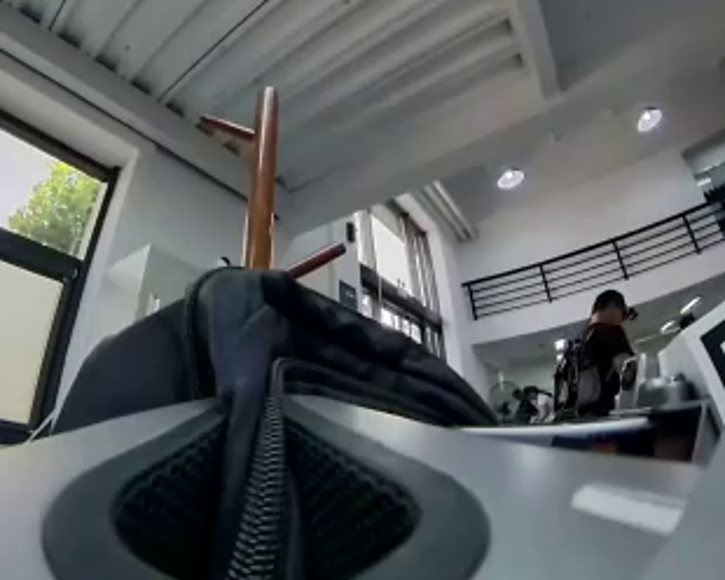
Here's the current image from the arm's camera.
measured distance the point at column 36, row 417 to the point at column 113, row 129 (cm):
155
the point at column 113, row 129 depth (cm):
144
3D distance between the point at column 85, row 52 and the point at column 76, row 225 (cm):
98
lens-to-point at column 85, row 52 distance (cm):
120
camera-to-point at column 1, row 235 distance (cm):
108
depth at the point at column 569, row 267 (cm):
729
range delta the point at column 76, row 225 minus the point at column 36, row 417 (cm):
32
